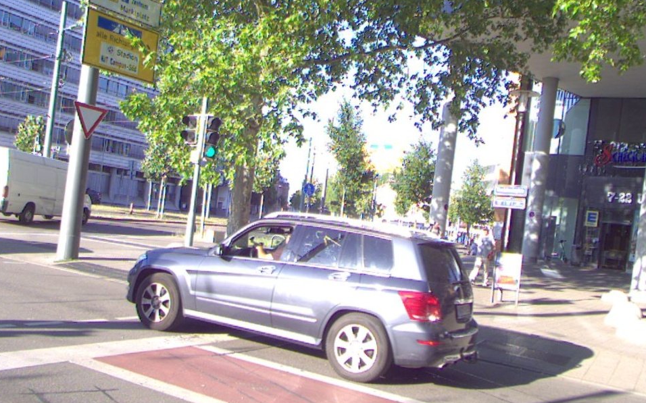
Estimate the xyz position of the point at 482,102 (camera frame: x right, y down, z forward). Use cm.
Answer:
(537, -322, 2302)

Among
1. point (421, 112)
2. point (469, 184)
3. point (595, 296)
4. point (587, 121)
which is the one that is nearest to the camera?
point (421, 112)

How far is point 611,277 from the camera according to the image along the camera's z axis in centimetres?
3106

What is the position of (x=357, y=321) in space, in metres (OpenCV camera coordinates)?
(0.36, 1.23, 7.08)

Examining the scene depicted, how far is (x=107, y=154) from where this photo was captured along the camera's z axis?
7660 cm

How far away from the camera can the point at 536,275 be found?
28.9 m

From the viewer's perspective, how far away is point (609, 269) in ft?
120

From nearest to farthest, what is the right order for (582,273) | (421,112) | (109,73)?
(109,73)
(421,112)
(582,273)

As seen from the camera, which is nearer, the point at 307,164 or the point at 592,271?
the point at 592,271

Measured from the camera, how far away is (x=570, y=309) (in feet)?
58.2

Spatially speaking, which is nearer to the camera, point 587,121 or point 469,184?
point 587,121

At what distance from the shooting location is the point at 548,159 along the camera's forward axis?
1411 inches

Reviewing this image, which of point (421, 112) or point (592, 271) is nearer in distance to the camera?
point (421, 112)

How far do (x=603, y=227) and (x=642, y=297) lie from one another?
14152 mm

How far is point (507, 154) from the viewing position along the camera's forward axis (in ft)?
132

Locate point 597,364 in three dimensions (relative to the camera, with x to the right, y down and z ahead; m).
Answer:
(3.87, 2.22, 9.58)

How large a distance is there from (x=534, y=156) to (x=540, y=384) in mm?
29569

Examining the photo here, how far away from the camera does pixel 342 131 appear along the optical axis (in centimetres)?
3880

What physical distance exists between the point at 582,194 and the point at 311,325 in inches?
1270

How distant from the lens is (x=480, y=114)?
20.4 metres

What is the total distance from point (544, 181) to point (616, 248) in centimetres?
686

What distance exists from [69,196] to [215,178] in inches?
534

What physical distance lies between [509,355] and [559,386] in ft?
4.83
